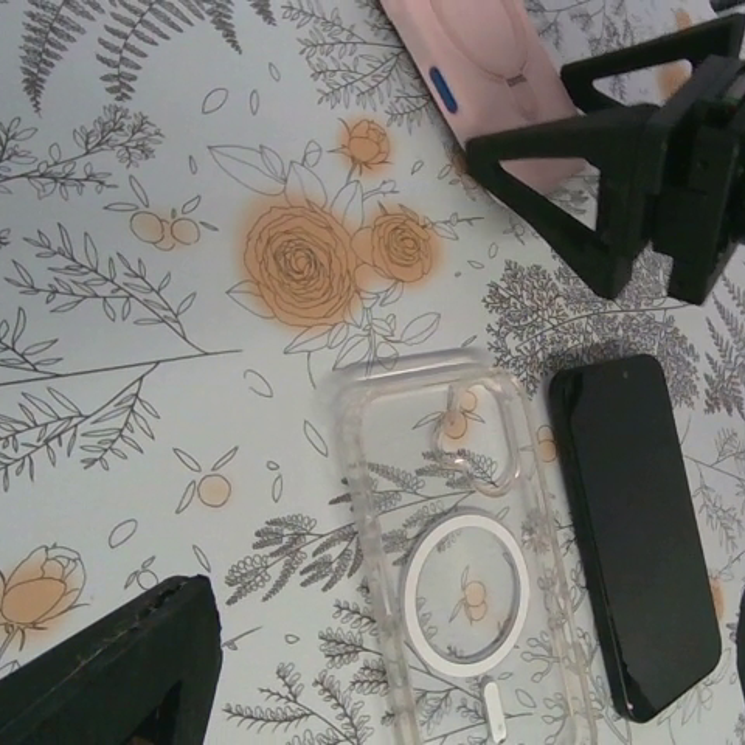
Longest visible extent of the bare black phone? 0.146 m.
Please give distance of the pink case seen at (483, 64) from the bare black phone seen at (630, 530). 0.202 m.
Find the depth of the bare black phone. 0.282 m.
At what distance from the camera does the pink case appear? 0.272 m.
